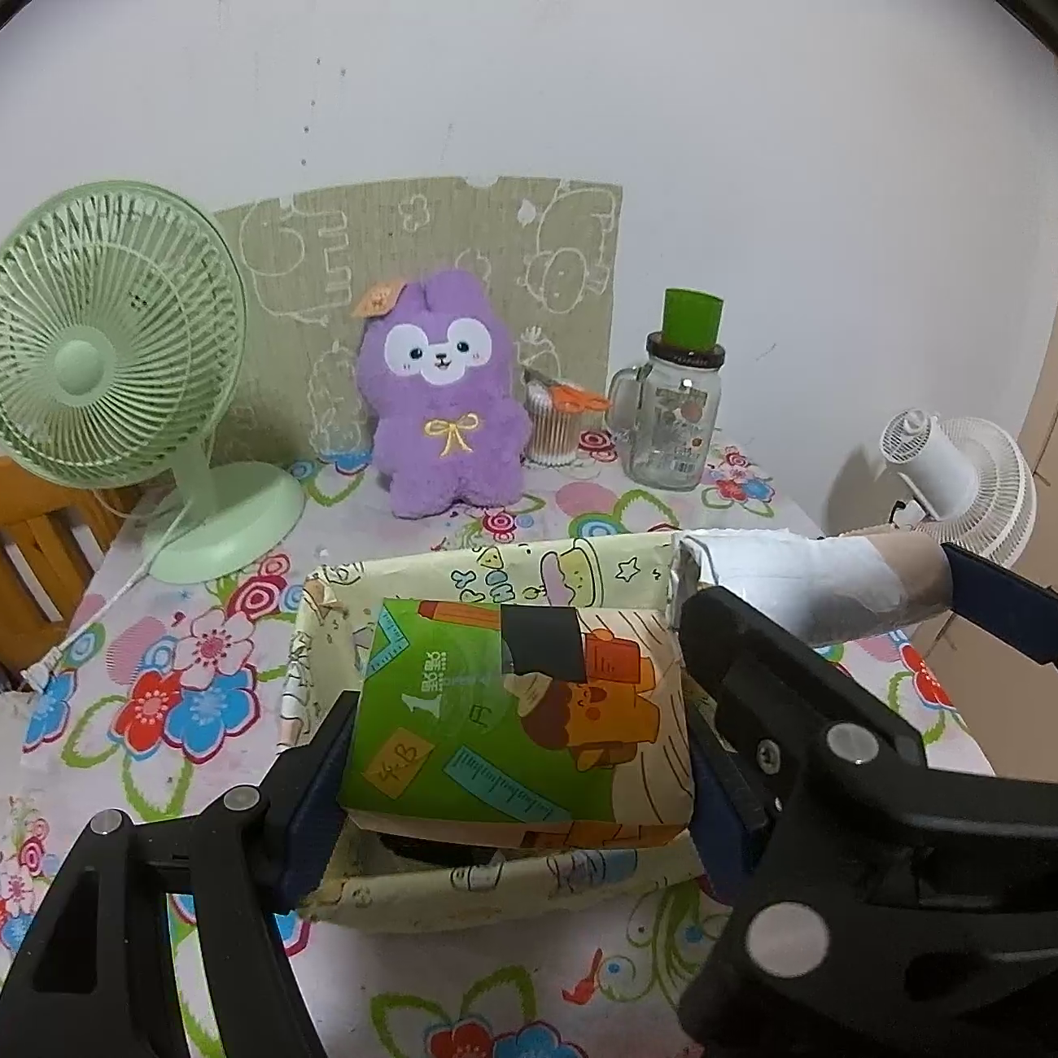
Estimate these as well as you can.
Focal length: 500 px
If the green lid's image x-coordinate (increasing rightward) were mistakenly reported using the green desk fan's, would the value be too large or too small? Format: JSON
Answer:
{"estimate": "too small"}
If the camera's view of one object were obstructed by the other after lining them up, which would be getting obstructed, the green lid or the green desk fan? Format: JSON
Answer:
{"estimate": "the green lid"}
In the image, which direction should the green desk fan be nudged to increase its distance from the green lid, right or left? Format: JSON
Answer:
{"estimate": "left"}
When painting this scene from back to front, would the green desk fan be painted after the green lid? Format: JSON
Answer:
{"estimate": "yes"}
